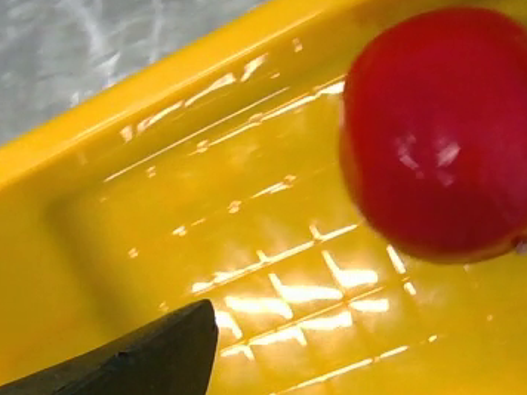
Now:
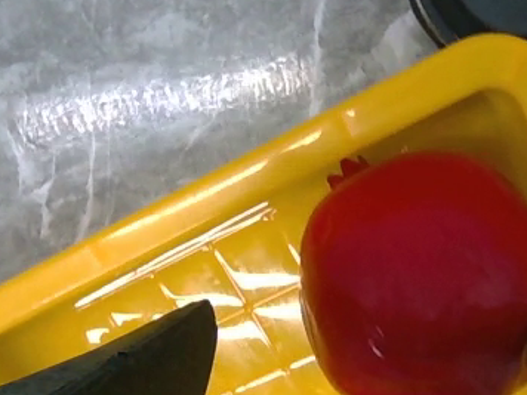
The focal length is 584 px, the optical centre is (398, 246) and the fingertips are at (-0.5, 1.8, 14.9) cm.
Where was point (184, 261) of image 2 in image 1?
[232, 137]
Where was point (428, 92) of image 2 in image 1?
out of view
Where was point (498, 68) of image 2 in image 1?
out of view
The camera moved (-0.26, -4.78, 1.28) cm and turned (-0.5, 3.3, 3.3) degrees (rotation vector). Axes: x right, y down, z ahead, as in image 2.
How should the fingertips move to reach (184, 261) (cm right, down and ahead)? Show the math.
Same point in image 1: (232, 137)
Lens distortion: small
Without the rotation = (232, 137) rotated by (0.5, -3.3, -3.3) degrees = (188, 141)
Disparity in y = 141 - 261 = -120 px
Pixels from centre = 141 - 246 = -105 px
Depth = (focal length · move down - pixels from centre · move ahead) / disparity = (584 · (-4.78) - (-105) · 1.28) / (-120) = (-2791.52 - (-134.4)) / (-120) = -2657.12 / (-120) = 22.1 cm
Right of the camera = (x - centre x) · depth / focal length = (184 - 398) · 22.1 / 584 = -8.1 cm
Down from the camera = (y - centre y) · depth / focal length = (261 - 246) · 22.1 / 584 = 0.6 cm
From the fingertips = (right, down, depth) - fingertips = (-8.1, 0.6, 22.1) - (-0.5, 1.8, 14.9) = (-7.6, -1.2, 7.2) cm
Is that point where the fingertips would close? no
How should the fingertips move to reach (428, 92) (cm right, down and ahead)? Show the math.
Same point in image 1: out of view, so can't triangulate
Depth by eye ≈ 13.5 cm
Right of the camera = (x - centre x) · depth / focal length = (428 - 398) · 13.5 / 584 = 0.7 cm
Down from the camera = (y - centre y) · depth / focal length = (92 - 246) · 13.5 / 584 = -3.6 cm
From the fingertips = (right, down, depth) - fingertips = (0.7, -3.6, 13.5) - (-0.5, 1.8, 14.9) = (1.2, -5.4, -1.4) cm
Is that point where the fingertips would close? no
